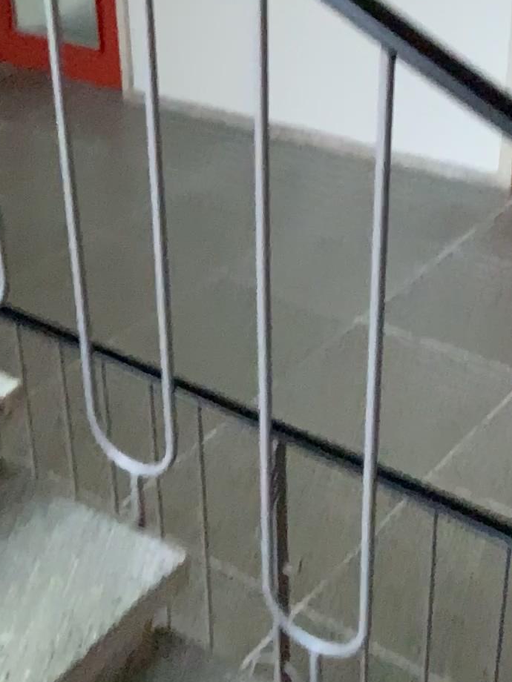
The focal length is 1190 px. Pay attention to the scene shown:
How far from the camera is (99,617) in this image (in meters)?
1.49

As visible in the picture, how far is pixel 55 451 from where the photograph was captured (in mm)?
3395

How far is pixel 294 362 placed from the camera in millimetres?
4268

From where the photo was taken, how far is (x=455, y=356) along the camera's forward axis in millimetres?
4364

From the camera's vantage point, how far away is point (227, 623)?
2949mm

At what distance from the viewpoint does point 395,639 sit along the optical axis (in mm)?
3119

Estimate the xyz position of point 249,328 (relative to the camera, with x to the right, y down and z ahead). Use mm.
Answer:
(-7, -14, 1341)

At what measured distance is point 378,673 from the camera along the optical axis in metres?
2.96

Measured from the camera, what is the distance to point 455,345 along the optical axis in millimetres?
4437

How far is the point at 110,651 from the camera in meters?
1.51
